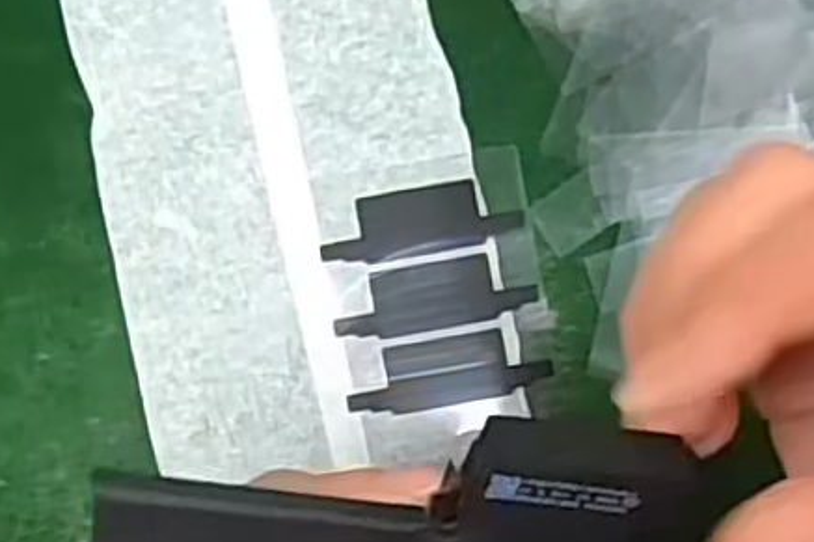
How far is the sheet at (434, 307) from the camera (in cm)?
28.1
